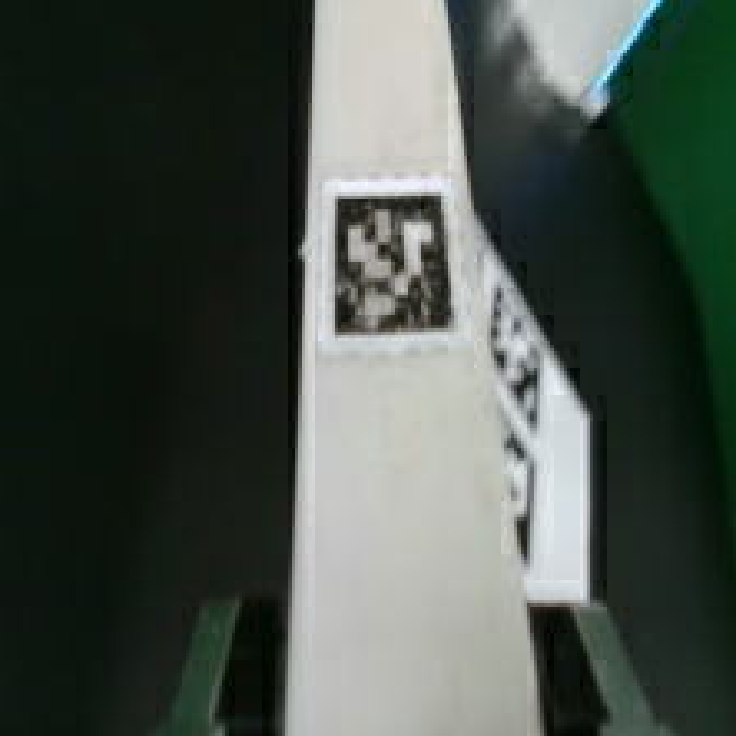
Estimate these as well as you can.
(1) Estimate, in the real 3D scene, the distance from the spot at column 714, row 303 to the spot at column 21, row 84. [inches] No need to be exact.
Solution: Approximately 31 in
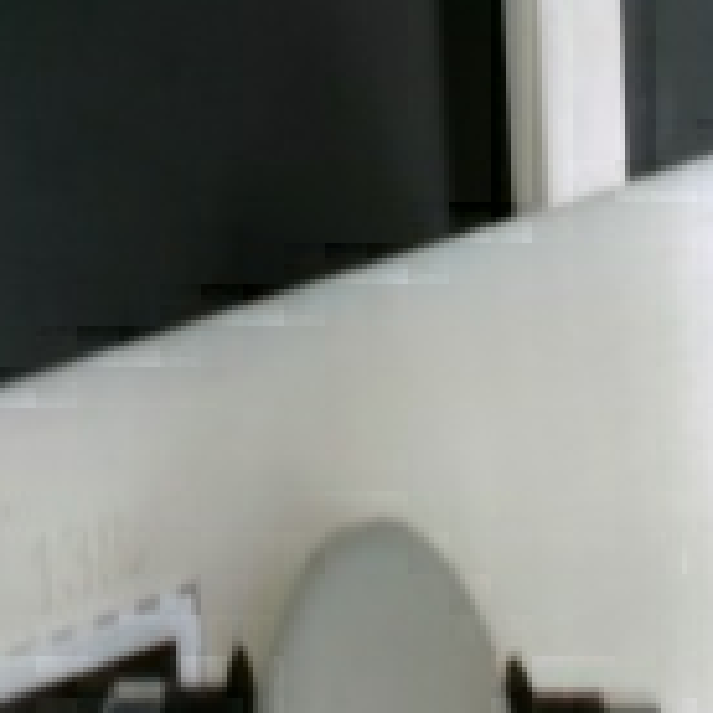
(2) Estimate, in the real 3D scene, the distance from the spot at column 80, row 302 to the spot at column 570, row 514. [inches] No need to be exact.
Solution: Approximately 5 in
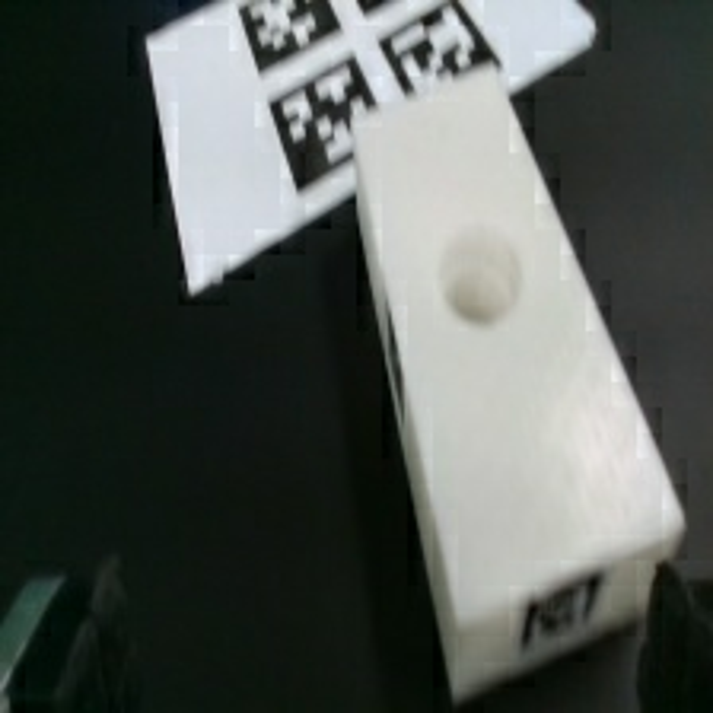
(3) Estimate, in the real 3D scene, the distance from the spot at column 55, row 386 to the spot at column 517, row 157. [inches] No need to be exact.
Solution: Approximately 7 in
